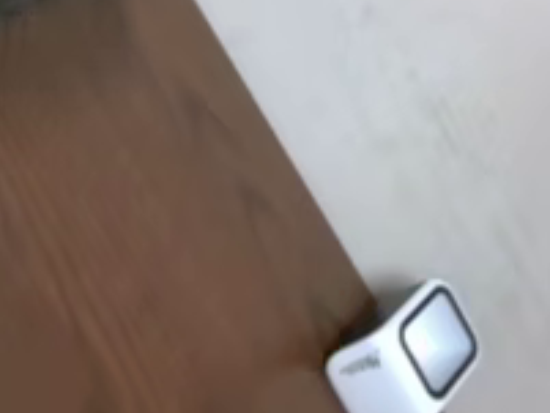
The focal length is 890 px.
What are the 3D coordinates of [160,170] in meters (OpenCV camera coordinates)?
(-0.081, -0.027, 0.644)

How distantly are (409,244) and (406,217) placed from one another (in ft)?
0.087

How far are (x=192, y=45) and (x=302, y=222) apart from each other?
0.591 ft

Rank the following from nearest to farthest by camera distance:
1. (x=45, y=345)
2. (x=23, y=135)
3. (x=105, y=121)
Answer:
(x=45, y=345)
(x=23, y=135)
(x=105, y=121)

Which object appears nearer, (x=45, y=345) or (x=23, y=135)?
(x=45, y=345)

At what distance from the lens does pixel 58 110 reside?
1.904ft

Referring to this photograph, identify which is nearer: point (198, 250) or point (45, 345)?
point (45, 345)

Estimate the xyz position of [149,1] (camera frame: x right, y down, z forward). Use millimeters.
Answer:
(-100, -166, 718)

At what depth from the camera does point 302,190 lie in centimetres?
81.0

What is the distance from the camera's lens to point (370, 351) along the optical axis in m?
0.704

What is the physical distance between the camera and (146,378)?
1.806ft

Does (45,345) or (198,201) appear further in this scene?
(198,201)

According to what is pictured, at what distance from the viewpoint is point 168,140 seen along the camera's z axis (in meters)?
0.668

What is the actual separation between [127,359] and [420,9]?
380 mm

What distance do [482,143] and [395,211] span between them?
10.3 cm

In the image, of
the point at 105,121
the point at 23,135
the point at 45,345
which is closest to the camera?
the point at 45,345

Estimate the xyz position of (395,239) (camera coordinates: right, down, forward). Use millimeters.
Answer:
(111, 29, 814)

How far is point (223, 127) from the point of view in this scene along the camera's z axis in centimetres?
74.0

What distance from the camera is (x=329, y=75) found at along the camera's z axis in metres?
0.776

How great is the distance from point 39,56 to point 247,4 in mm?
243

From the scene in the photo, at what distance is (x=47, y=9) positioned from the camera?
60.9cm

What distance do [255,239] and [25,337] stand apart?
10.05 inches

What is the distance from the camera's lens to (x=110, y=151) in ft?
1.988
